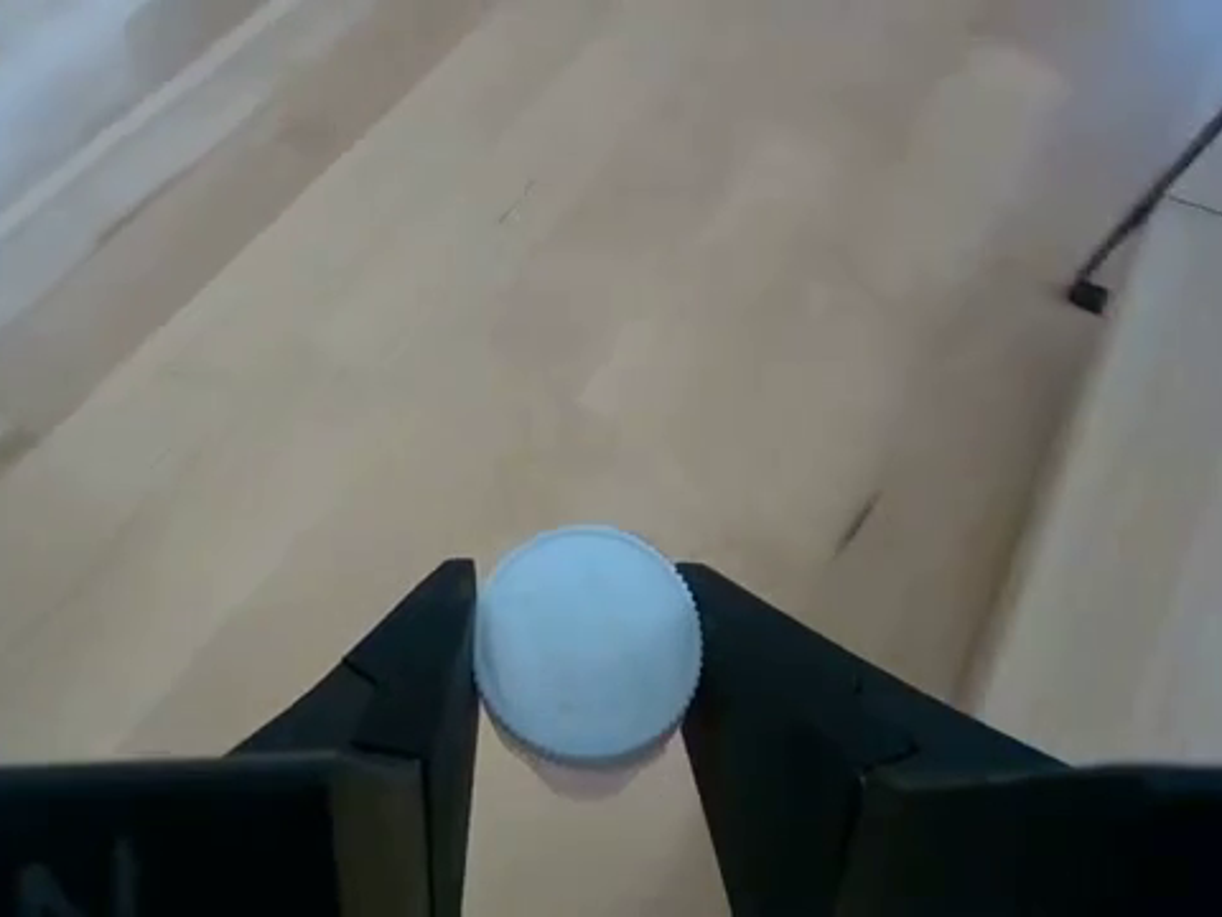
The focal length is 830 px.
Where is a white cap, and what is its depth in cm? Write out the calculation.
Pixel: (584, 620)
Opposite edges: (588, 526), (588, 767)
Apparent size = 767 - 526 = 241 px
Real size ≈ 2.7 cm
Distance = focal length × real size / apparent size = 830 × 2.7 / 241 = 9.3 cm
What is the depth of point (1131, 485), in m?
0.217
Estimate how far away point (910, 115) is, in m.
0.346
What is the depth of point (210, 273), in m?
0.312
